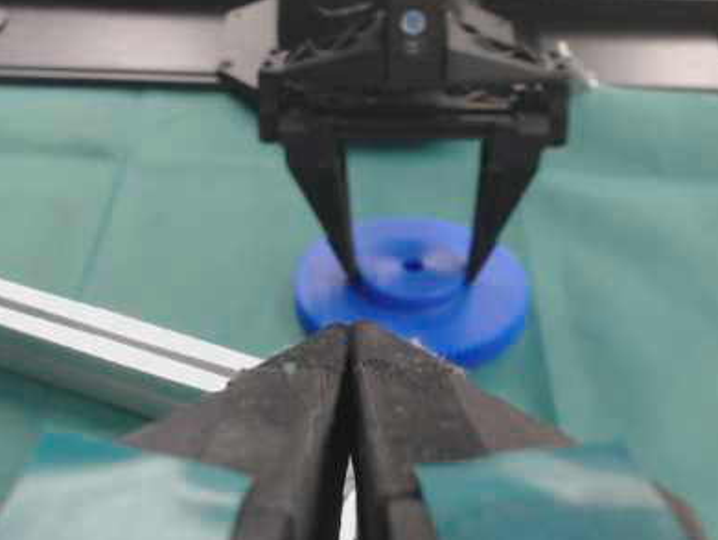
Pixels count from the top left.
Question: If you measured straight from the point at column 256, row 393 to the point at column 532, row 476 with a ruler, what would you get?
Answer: about 3 cm

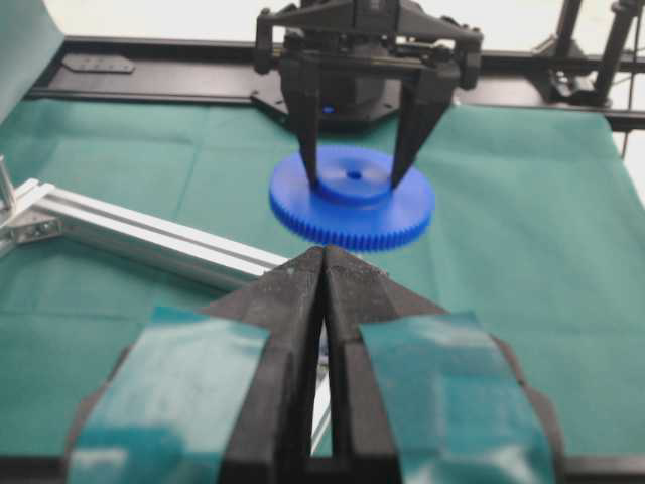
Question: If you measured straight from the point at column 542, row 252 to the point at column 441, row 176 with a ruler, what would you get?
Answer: about 13 cm

